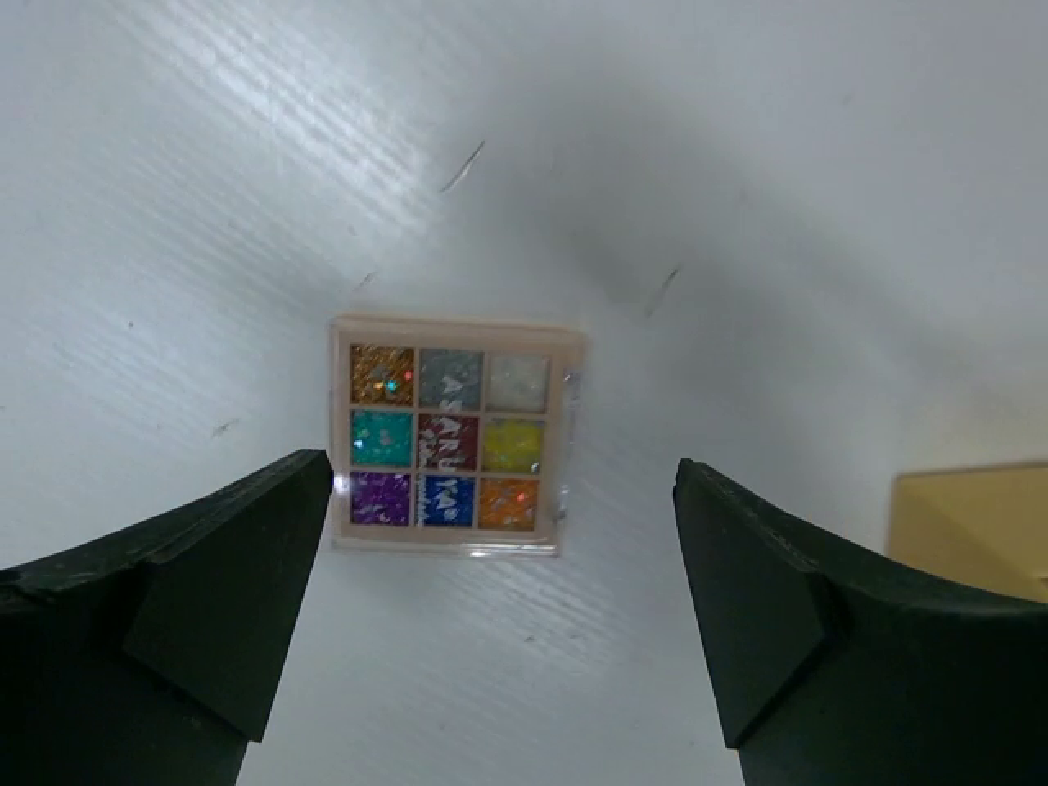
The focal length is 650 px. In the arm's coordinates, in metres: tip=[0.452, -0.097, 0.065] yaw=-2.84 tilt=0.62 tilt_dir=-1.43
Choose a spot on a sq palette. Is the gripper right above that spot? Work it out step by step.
Sq palette: pixel (454, 436)
Spot straight below the gripper: (486, 413)
Error right in the picture ≈ -0.010 m
Error up in the picture ≈ -0.007 m
Picture right, in the arm's axes = (cos(yaw), sin(yaw)) = (cos(-2.84), sin(-2.84)) = (-0.955, -0.297)
Picture up, in the arm's axes = (-sin(yaw), cos(yaw)) = (0.297, -0.955)
Move = error right × picture right + error up × picture up = -0.010 × (-0.955, -0.297) + (-0.007) × (0.297, -0.955) = (0.007, 0.010) m
Goal = tip + move = (0.452, -0.097) + (0.007, 0.010) = (0.459, -0.087) m
Distance to move = √(0.007² + 0.010²) = 0.012 m
Lined up (within 0.02 m)? 0.012 < 0.02, so yes
